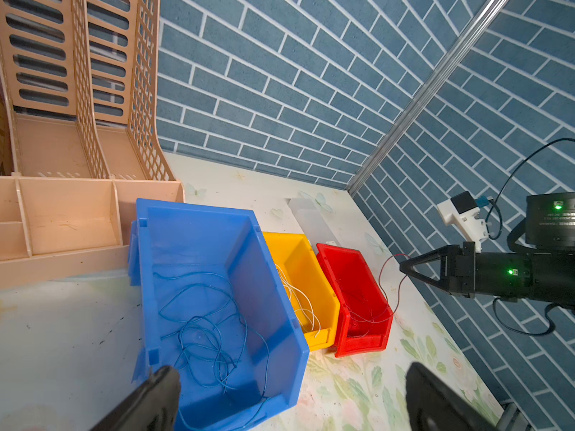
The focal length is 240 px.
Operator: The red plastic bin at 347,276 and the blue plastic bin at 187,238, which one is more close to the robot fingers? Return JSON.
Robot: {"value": "blue plastic bin"}
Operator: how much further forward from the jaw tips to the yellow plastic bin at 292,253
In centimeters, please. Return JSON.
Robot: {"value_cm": 33.0}
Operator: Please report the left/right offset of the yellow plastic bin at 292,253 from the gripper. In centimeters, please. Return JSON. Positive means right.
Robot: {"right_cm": 0.3}
